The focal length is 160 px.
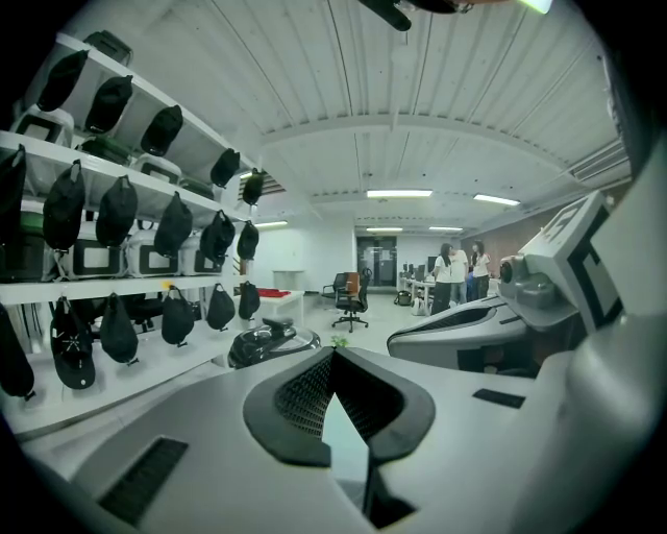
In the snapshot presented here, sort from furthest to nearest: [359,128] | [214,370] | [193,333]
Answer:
1. [359,128]
2. [214,370]
3. [193,333]

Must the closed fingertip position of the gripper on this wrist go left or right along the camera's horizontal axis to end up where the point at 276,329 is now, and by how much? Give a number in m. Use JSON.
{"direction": "left", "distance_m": 0.157}

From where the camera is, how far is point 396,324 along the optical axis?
9.531ft

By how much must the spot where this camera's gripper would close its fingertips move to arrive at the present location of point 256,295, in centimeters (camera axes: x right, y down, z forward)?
(-52.2, 13.0, 91.1)

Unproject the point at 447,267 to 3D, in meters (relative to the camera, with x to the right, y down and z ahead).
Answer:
(2.359, -0.032, 2.785)

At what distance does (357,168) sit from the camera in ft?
8.449

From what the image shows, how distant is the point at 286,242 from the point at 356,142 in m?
3.688

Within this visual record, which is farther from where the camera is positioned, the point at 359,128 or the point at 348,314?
the point at 348,314

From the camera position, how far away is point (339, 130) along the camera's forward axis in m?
1.527

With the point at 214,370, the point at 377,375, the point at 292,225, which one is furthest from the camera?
the point at 292,225

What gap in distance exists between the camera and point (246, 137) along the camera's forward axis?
1436mm

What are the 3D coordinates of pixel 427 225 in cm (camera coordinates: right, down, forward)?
(313.6, -141.3, 458.0)

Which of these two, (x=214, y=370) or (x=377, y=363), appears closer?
(x=377, y=363)

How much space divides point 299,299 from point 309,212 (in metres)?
3.457

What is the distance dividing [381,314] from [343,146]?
3504 millimetres

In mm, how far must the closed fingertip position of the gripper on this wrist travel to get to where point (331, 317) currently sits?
3479

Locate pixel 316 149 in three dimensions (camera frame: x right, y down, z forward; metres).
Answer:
(-0.234, -1.848, 2.091)

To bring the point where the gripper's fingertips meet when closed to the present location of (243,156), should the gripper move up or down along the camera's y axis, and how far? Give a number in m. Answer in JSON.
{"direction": "up", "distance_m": 0.847}

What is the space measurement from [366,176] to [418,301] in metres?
3.023

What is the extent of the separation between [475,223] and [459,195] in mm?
2099

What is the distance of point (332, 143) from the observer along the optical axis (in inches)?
77.10

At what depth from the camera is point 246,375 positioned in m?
0.064

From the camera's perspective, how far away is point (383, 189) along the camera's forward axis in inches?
100.96

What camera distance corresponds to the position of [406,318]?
10.537ft

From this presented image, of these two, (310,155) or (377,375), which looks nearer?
(377,375)

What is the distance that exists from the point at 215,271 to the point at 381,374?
48.82 inches

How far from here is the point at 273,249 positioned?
16.430ft
